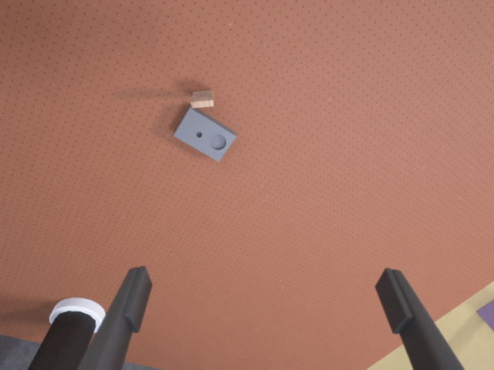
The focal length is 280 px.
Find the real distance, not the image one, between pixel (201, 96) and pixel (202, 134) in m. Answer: 0.053 m
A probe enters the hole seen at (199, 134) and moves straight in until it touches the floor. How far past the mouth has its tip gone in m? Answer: 0.007 m
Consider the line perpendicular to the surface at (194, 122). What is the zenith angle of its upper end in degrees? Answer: 0 deg
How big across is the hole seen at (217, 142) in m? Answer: 0.022 m
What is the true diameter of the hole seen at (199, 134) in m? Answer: 0.007 m
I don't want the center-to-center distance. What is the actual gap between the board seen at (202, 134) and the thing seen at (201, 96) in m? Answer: 0.009 m
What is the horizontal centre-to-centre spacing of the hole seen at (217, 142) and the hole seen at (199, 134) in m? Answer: 0.026 m
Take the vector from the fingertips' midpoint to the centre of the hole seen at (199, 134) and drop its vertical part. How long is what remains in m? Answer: 0.052 m
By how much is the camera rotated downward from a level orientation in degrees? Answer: 59 deg
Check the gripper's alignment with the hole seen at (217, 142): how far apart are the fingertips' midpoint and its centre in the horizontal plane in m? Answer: 0.044 m
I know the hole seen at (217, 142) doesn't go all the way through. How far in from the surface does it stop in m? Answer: 0.005 m
